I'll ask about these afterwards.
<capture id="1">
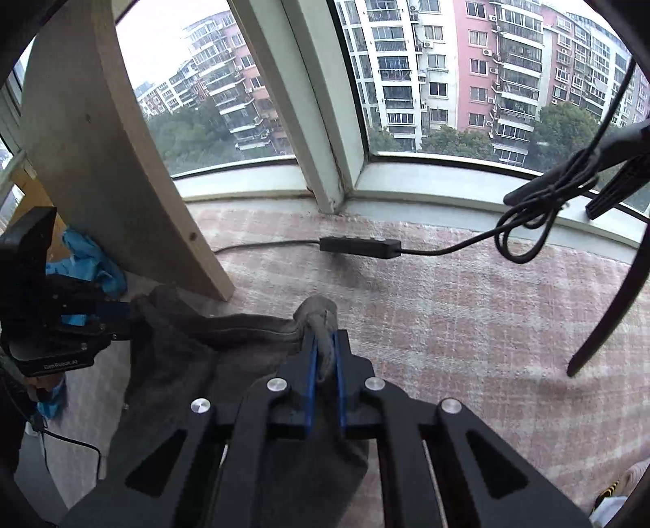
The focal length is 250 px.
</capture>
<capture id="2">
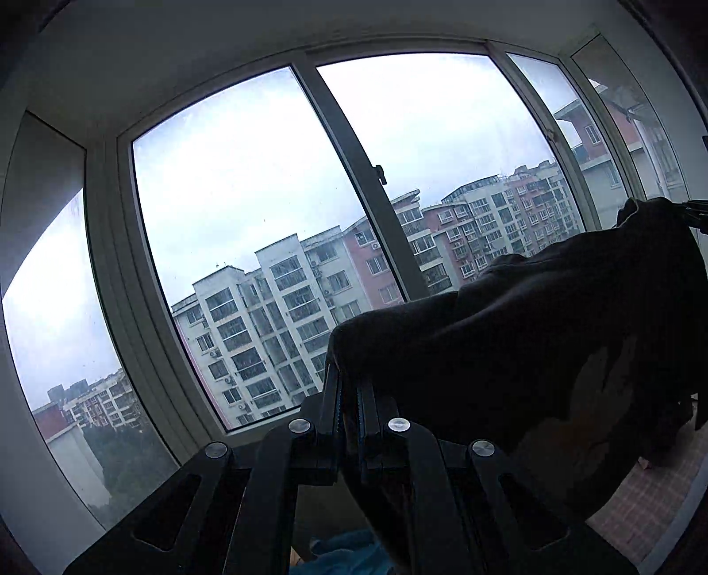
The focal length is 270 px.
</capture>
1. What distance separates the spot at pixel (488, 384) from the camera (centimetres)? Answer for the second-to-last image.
13.1 cm
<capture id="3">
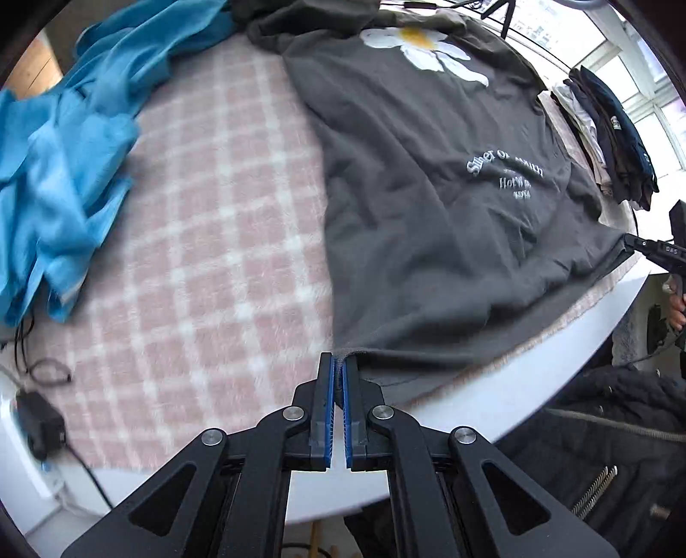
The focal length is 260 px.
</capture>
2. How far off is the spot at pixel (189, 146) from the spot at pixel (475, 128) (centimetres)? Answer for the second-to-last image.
95.1 cm
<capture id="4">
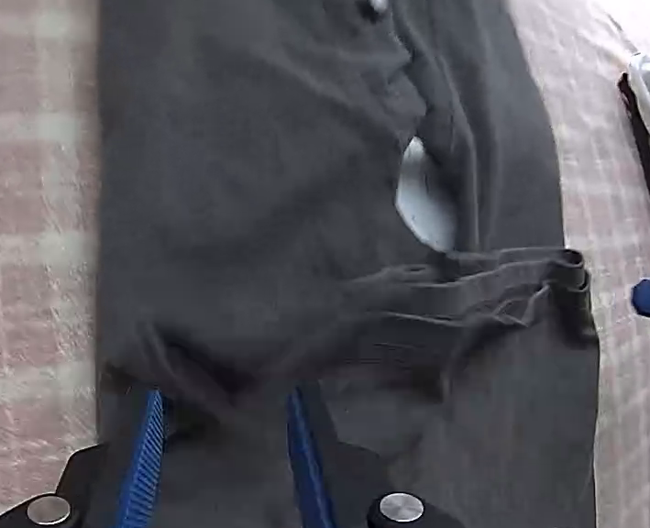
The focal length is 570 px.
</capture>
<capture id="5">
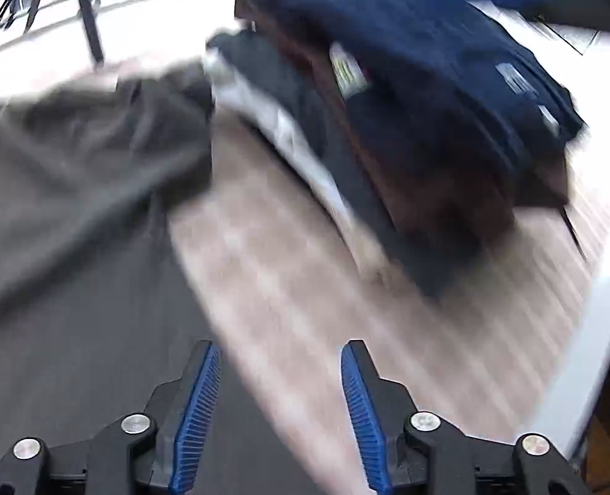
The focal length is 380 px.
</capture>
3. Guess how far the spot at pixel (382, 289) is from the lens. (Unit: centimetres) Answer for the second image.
72.0 cm
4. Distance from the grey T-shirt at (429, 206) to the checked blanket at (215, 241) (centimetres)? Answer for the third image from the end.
15.5 cm
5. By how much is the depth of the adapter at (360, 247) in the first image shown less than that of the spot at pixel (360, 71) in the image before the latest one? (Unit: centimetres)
5.2 cm
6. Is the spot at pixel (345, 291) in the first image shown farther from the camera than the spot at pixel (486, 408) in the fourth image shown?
no
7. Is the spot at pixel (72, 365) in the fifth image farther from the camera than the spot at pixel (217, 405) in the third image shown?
yes
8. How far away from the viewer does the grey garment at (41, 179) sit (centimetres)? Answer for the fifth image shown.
24.8 cm
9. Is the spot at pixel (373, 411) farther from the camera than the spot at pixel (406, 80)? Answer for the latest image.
no
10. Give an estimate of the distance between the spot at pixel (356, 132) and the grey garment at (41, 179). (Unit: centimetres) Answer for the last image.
24.4 cm
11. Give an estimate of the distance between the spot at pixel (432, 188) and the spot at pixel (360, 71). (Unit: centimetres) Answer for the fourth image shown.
6.4 cm
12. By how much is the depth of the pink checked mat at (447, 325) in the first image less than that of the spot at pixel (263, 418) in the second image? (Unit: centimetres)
54.3 cm
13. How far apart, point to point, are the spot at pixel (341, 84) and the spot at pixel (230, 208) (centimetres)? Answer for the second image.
54.4 cm
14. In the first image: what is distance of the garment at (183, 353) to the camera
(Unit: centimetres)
18.0 cm
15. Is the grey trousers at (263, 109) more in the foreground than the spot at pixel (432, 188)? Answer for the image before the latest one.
yes
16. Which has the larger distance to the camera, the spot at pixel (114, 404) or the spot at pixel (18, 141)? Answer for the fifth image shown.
the spot at pixel (18, 141)
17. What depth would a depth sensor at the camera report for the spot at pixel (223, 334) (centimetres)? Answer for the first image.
17.9 cm
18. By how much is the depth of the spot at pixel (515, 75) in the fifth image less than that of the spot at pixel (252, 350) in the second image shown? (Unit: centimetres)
47.0 cm
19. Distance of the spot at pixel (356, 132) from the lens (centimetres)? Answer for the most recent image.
21.7 cm
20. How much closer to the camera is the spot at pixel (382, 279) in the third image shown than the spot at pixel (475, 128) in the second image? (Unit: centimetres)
58.3 cm
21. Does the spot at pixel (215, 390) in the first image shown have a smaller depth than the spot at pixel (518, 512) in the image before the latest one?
yes
